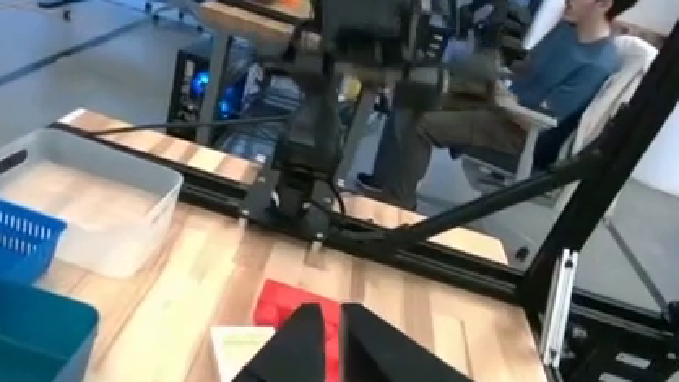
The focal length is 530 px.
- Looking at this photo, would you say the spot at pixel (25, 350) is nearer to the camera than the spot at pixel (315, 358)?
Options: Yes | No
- No
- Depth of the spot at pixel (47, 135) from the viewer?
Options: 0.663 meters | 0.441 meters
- 0.663 meters
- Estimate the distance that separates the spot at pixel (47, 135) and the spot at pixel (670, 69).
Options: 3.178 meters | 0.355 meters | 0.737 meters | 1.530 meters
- 0.737 meters
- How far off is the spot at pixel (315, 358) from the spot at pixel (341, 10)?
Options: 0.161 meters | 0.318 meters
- 0.318 meters
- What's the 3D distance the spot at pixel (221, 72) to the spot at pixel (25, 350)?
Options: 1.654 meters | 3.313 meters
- 1.654 meters
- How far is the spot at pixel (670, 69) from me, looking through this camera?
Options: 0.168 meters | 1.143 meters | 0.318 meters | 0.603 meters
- 0.603 meters
